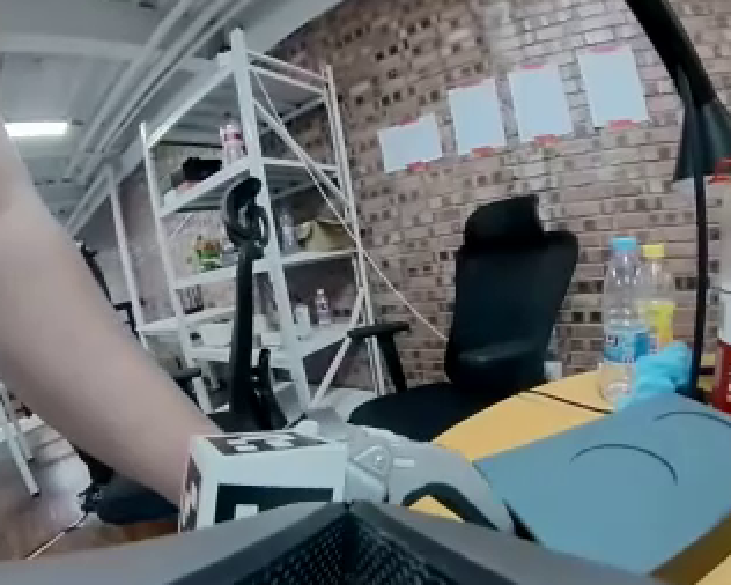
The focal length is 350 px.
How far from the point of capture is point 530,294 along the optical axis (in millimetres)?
1031

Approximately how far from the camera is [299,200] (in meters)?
1.919

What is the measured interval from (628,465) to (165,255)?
2108 millimetres

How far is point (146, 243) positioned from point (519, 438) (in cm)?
378.7

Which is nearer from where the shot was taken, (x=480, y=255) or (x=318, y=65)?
(x=480, y=255)

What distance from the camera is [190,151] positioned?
98.72 inches

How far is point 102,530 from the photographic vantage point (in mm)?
1184

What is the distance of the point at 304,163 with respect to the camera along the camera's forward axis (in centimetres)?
148.6

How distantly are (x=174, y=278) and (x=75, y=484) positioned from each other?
1505 mm

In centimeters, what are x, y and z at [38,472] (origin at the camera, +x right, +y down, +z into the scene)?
(-239.1, 124.8, 173.5)

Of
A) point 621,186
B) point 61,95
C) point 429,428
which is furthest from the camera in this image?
point 61,95

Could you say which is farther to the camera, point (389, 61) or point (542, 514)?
point (389, 61)

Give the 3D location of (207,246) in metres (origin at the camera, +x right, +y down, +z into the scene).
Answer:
(-0.847, -0.262, 1.782)

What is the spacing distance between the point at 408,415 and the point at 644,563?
98.3cm

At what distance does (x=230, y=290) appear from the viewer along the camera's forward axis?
100.79 inches

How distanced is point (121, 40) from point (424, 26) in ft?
5.993

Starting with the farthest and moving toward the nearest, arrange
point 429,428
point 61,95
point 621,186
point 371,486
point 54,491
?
point 61,95 > point 54,491 > point 621,186 > point 429,428 > point 371,486

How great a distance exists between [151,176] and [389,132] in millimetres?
1321

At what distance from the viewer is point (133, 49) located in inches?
70.89

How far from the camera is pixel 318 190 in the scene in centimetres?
183.8

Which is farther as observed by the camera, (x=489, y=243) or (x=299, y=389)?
(x=299, y=389)

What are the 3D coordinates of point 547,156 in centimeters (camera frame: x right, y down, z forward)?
(69.4, -53.4, 124.7)

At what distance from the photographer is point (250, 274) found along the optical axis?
0.758 m
